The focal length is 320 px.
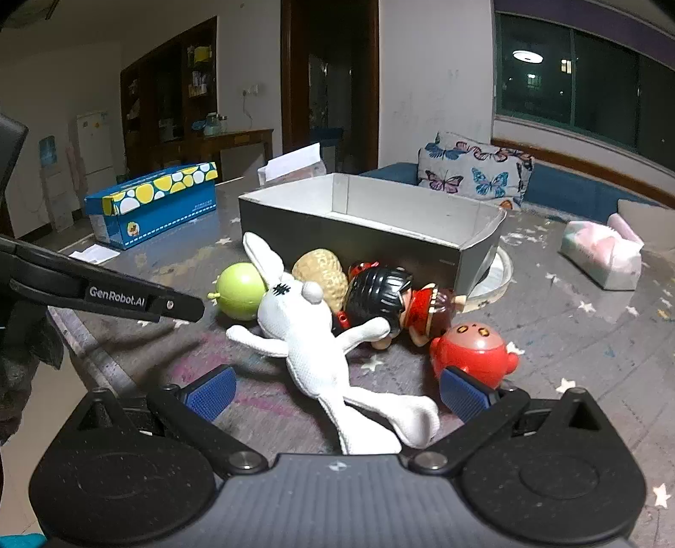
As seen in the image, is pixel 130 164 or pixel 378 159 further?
pixel 130 164

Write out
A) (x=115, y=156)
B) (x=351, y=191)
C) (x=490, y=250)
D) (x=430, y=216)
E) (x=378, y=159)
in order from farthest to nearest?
(x=115, y=156)
(x=378, y=159)
(x=351, y=191)
(x=430, y=216)
(x=490, y=250)

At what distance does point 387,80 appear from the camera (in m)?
1.920

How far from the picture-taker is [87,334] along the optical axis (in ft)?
0.795

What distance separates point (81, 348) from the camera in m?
0.225

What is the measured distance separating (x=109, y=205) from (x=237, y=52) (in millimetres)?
2819

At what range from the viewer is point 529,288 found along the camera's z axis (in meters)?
0.320

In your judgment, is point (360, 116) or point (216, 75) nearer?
point (216, 75)

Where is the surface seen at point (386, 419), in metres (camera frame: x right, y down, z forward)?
(0.030, 0.087, 0.175)

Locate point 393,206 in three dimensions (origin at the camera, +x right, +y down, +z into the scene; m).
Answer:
(0.083, -0.101, 0.461)

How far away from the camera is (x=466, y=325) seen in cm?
18.3

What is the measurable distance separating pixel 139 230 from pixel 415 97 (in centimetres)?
204.3

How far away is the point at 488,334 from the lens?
0.172m

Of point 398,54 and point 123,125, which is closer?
point 398,54

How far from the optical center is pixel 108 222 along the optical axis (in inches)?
16.61

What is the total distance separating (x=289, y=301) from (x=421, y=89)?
2.172m

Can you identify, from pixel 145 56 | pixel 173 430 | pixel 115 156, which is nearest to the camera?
pixel 173 430

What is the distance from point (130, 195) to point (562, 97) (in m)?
2.919

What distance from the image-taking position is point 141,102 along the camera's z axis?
3221 mm

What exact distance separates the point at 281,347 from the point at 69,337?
24.8cm

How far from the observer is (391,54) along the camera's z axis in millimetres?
1809

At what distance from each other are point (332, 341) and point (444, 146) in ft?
6.042

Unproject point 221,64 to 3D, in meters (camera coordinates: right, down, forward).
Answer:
(-1.122, -2.068, 2.444)
